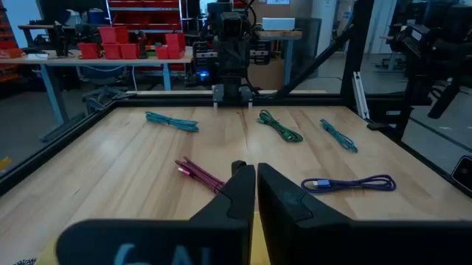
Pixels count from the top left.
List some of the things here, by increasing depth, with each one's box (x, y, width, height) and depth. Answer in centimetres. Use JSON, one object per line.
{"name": "red cable", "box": [175, 157, 50, 37], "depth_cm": 42.8}
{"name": "teal cable", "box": [320, 119, 38, 34], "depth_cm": 52.5}
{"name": "teal cable", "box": [146, 112, 53, 20], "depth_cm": 59.1}
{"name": "green cable", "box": [257, 110, 46, 32], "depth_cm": 64.5}
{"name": "red plastic bin", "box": [98, 26, 31, 18], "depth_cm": 204.8}
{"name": "red plastic bin", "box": [165, 33, 20, 18], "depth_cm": 210.7}
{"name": "red plastic bin", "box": [119, 43, 20, 17], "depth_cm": 210.8}
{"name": "red plastic bin", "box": [103, 44, 19, 16], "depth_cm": 211.2}
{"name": "red plastic bin", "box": [156, 46, 13, 14], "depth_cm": 214.5}
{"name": "red plastic bin", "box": [167, 46, 18, 14], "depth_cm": 215.6}
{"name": "red plastic bin", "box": [78, 43, 23, 17], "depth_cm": 221.9}
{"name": "red plastic bin", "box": [113, 12, 37, 17], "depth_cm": 408.6}
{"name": "red plastic bin", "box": [148, 14, 33, 16], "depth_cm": 410.8}

